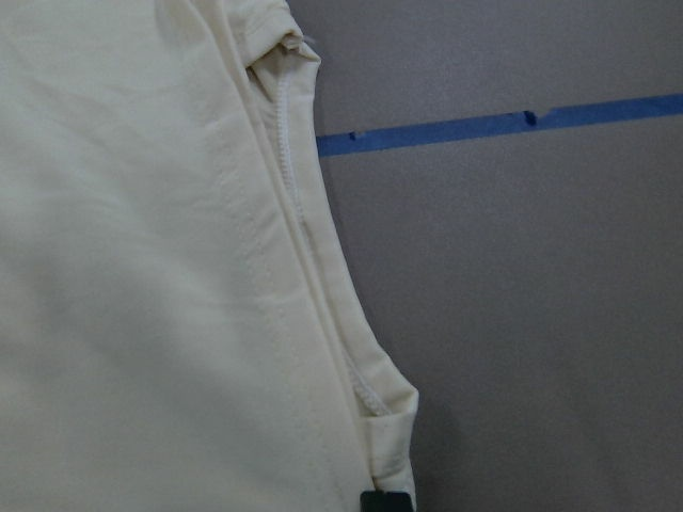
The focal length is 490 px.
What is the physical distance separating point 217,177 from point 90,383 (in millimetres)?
88

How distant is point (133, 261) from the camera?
18.3 cm

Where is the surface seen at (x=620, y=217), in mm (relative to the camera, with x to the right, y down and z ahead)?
(109, -15, 194)

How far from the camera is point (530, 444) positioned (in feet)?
0.55

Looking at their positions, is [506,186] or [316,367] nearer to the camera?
[316,367]

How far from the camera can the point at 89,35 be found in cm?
23.2

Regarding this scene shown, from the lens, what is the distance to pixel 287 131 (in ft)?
0.68

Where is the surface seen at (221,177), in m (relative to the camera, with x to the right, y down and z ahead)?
(-0.048, -0.030, 0.195)

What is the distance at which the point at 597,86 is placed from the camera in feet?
0.70

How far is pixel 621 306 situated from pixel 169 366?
0.539 feet

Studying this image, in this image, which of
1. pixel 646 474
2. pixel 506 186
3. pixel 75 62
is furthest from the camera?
pixel 75 62

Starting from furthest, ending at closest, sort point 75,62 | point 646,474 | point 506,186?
1. point 75,62
2. point 506,186
3. point 646,474

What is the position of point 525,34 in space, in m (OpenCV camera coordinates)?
(0.083, -0.101, 0.225)

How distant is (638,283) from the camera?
18.5 centimetres

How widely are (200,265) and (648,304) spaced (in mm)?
167

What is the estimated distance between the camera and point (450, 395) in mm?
174

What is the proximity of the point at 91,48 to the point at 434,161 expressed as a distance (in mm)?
167

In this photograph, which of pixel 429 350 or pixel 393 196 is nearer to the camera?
pixel 429 350

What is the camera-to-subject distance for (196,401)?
0.17 m

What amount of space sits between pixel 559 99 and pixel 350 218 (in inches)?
4.15

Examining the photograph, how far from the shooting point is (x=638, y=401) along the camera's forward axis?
17.1 cm

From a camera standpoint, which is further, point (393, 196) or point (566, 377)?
point (393, 196)

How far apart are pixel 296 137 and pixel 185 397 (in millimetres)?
110
